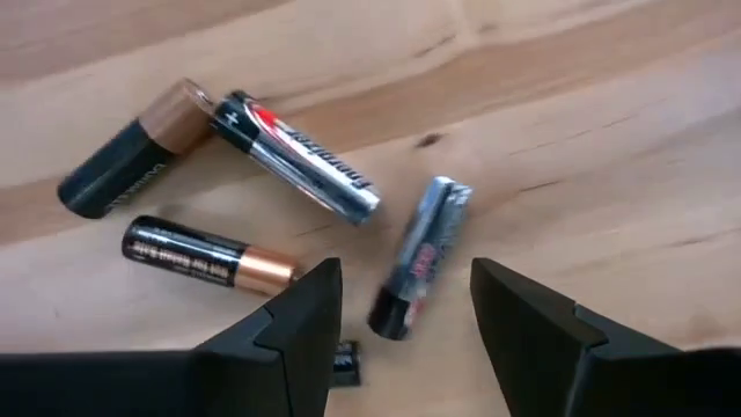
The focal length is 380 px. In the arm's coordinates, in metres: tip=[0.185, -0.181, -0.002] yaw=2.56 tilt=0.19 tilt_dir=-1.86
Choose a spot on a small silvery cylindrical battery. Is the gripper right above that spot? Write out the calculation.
Small silvery cylindrical battery: at (419, 255)
Spot straight below the gripper: (408, 265)
Error right in the picture ≈ 0.004 m
Error up in the picture ≈ 0.004 m
Picture right, in the arm's axes = (cos(yaw), sin(yaw)) = (cos(2.56), sin(2.56)) = (-0.836, 0.549)
Picture up, in the arm's axes = (-sin(yaw), cos(yaw)) = (-0.549, -0.836)
Move = error right × picture right + error up × picture up = 0.004 × (-0.836, 0.549) + 0.004 × (-0.549, -0.836) = (-0.006, -0.001) m
Target = tip + move = (0.185, -0.181) + (-0.006, -0.001) = (0.179, -0.182) m
Length of the move = √((-0.006)² + (-0.001)²) = 0.006 m
Lined up (within 0.02 m)? 0.006 < 0.02, so yes
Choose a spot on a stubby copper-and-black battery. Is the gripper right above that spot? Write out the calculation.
Stubby copper-and-black battery: at (137, 147)
Spot straight below the gripper: (408, 265)
Error right in the picture ≈ -0.078 m
Error up in the picture ≈ 0.036 m
Picture right, in the arm's axes = (cos(yaw), sin(yaw)) = (cos(2.56), sin(2.56)) = (-0.836, 0.549)
Picture up, in the arm's axes = (-sin(yaw), cos(yaw)) = (-0.549, -0.836)
Move = error right × picture right + error up × picture up = -0.078 × (-0.836, 0.549) + 0.036 × (-0.549, -0.836) = (0.045, -0.073) m
Target = tip + move = (0.185, -0.181) + (0.045, -0.073) = (0.230, -0.254) m
Length of the move = √(0.045² + (-0.073)²) = 0.086 m
Lined up (within 0.02 m)? 0.086 ≥ 0.02, so no
